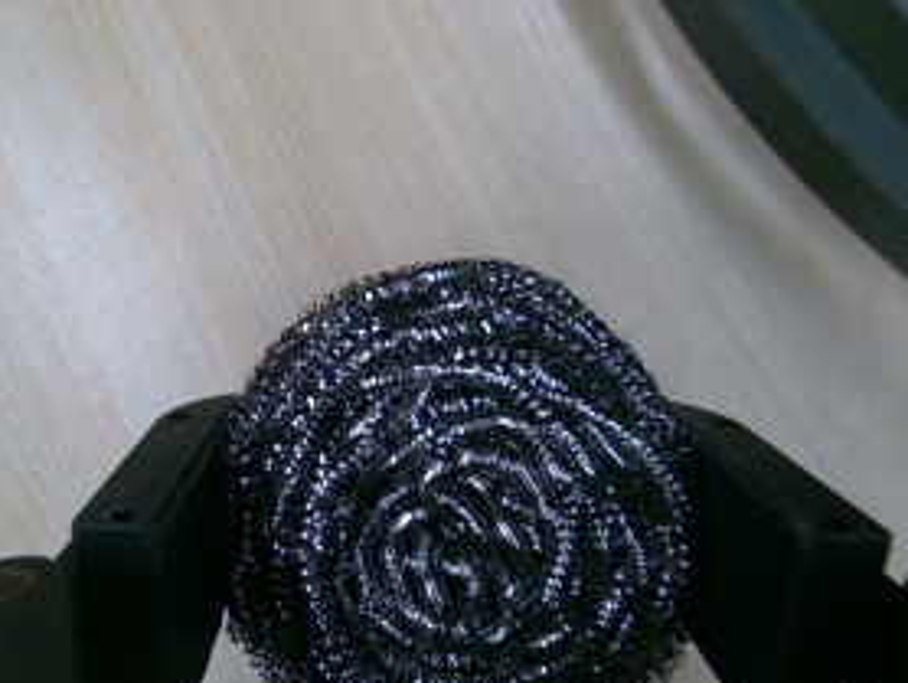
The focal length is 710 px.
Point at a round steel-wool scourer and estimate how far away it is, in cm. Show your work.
Position in the image: (462, 442)
Edges: (236, 519), (690, 519)
Apparent span = 690 - 236 = 454 px
Physical span ≈ 4.5 cm
Distance from the camera = focal length * physical span / apparent span = 710 * 4.5 / 454 = 7.0 cm
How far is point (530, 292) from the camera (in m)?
0.073
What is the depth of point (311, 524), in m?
0.067
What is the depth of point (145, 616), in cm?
6.4
